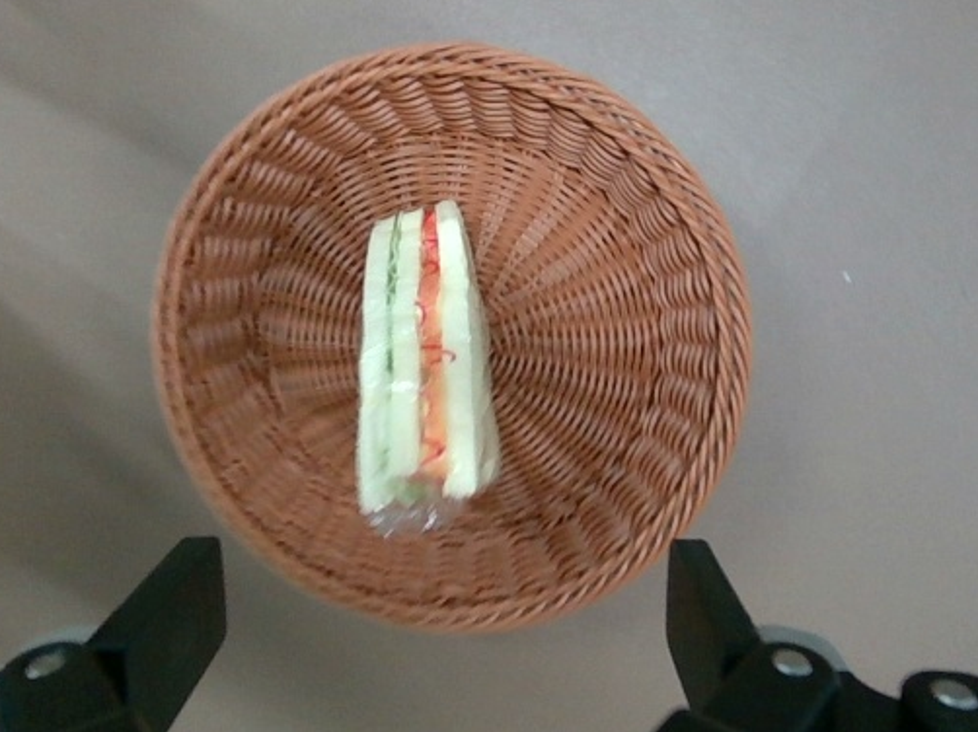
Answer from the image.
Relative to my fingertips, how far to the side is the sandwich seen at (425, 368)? Left by 22 millimetres.
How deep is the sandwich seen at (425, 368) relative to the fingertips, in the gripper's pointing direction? Roughly 163 millimetres.
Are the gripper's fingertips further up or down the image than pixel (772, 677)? Up.
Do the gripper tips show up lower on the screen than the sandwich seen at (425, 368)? Yes.
